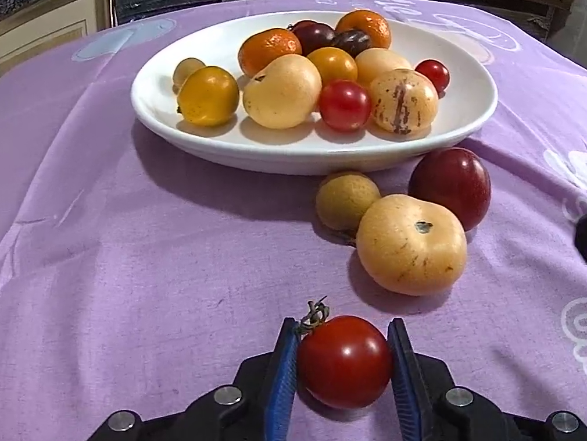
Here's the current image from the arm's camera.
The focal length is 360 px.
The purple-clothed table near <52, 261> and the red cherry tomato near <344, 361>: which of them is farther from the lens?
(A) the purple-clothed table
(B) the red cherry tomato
A
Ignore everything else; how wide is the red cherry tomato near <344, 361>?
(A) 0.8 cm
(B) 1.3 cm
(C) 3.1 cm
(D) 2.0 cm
C
